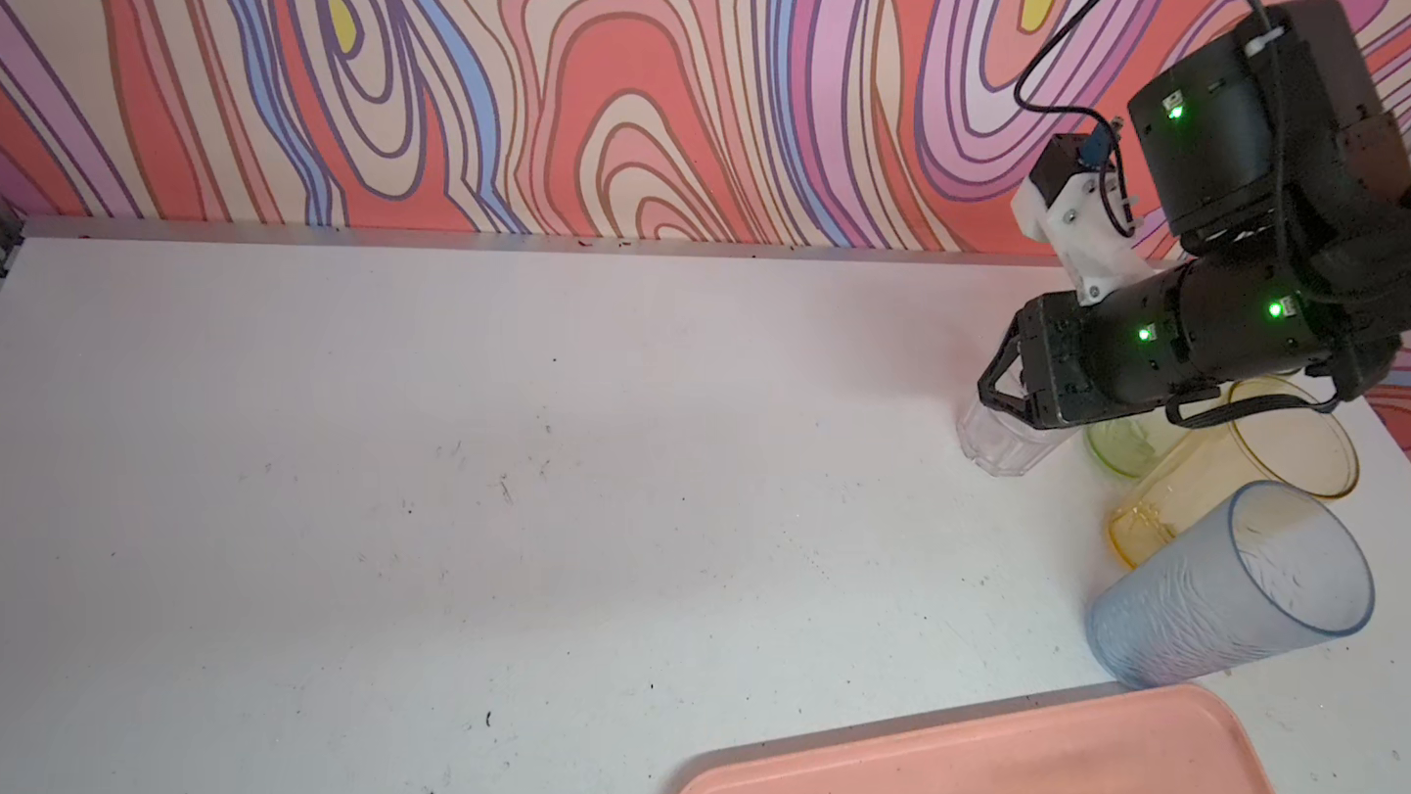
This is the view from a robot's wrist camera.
1. Measuring x from the photo's centre, increasing to the left, is the ribbed blue-grey plastic tumbler's horizontal error positive or negative?
Negative
2. In the picture, is moving to the ribbed blue-grey plastic tumbler from the centre a move away from or towards the right edge?
Towards
